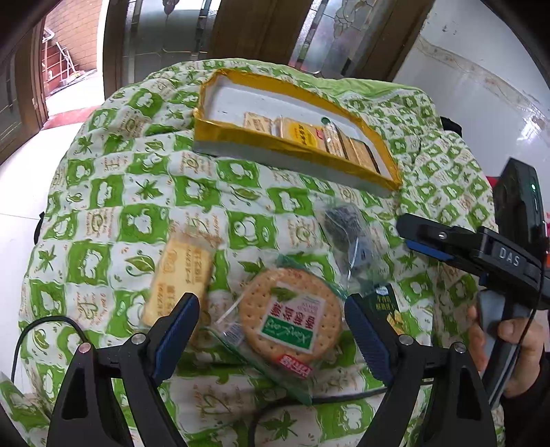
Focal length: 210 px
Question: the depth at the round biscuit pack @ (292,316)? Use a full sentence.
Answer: From where the picture was taken, the round biscuit pack @ (292,316) is about 13.3 cm away.

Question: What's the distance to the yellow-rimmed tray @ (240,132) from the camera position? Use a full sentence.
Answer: The camera is separated from the yellow-rimmed tray @ (240,132) by 18.4 cm.

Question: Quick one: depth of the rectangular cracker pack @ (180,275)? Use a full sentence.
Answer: Measured from the camera, the rectangular cracker pack @ (180,275) is 13.3 cm away.

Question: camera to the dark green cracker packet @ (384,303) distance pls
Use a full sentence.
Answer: Seen from the camera, the dark green cracker packet @ (384,303) lies at a depth of 18.4 cm.

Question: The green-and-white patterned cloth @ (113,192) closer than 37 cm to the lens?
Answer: Yes.

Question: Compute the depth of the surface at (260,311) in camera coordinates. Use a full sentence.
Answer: Measured from the camera, the surface at (260,311) is 13.2 cm away.

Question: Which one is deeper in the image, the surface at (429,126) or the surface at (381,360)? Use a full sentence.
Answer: Out of the surface at (381,360) and the surface at (429,126), the one further from the camera is the surface at (429,126).

